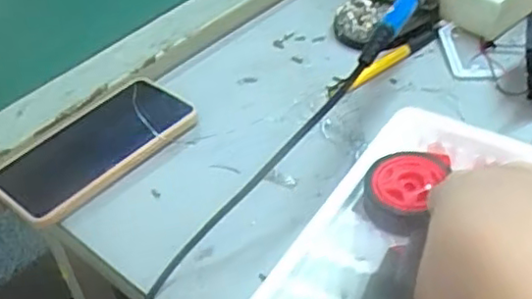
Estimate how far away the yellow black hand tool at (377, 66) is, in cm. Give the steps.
Opposite edges: (330, 95), (437, 28)
Physical span across the view ≈ 11.1 cm
Span in the image = √((437 − 330)² + (95 − 28)²) = 126 px
Focal length ≈ 640 px
Depth = focal length × physical span / span in the image = 640 × 11.1 / 126 = 56.4 cm
